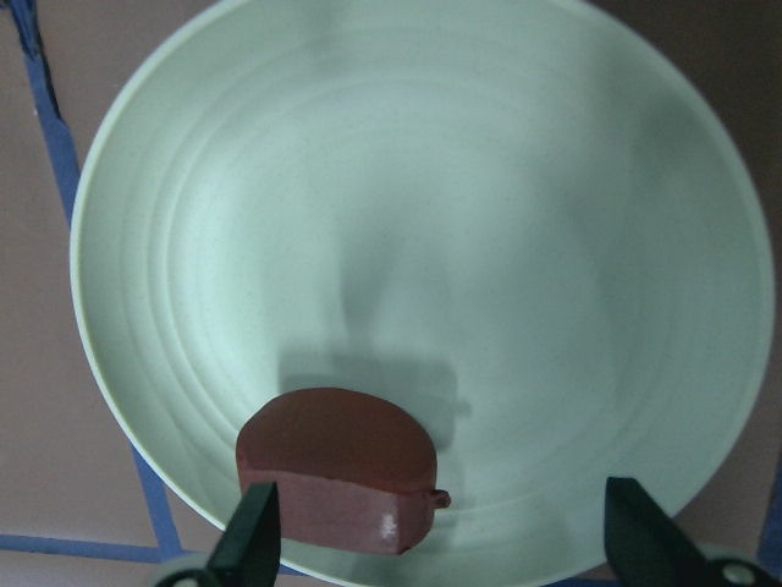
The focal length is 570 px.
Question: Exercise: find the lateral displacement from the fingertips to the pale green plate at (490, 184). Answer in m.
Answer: 0.014m to the right

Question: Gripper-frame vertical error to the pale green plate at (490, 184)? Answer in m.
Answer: 0.088m up

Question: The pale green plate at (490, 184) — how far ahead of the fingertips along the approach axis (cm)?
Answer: 0.6cm

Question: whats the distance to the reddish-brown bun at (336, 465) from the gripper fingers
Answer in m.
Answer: 0.030m

